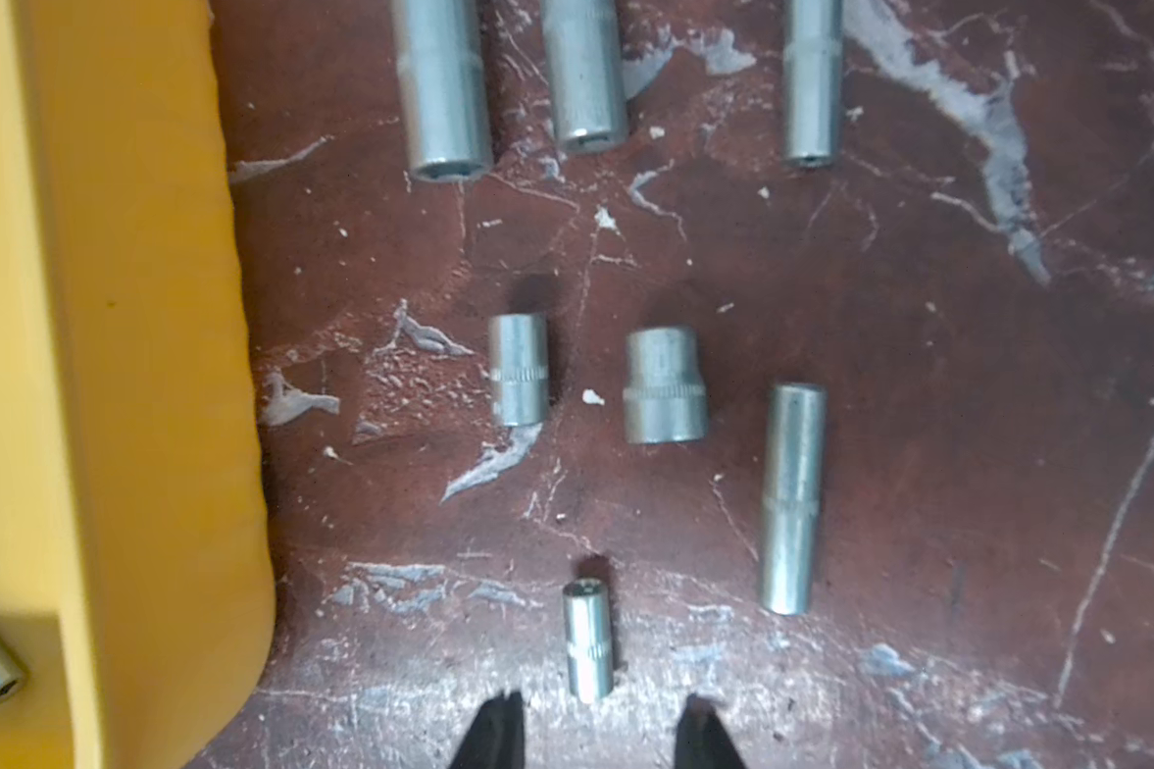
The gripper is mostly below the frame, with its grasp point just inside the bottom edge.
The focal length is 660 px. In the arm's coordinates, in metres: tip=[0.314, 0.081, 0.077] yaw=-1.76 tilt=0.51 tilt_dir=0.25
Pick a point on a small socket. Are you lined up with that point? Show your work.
Small socket: pixel (588, 641)
Going straight down, the gripper lands at: (659, 576)
Error right in the image ≈ -0.016 m
Error up in the image ≈ -0.013 m
Image right, in the arm's axes = (cos(yaw), sin(yaw)) = (cos(-1.76), sin(-1.76)) = (-0.188, -0.982)
Image up, in the arm's axes = (-sin(yaw), cos(yaw)) = (0.982, -0.188)
Move = error right * image right + error up * image up = -0.016 * (-0.188, -0.982) + (-0.013) * (0.982, -0.188) = (-0.010, 0.018) m
New position = tip + move = (0.314, 0.081) + (-0.010, 0.018) = (0.304, 0.099) m
Distance to move = sqrt((-0.010)^2 + 0.018^2) = 0.021 m
Lined up (within 0.02 m)? 0.021 >= 0.02, so no
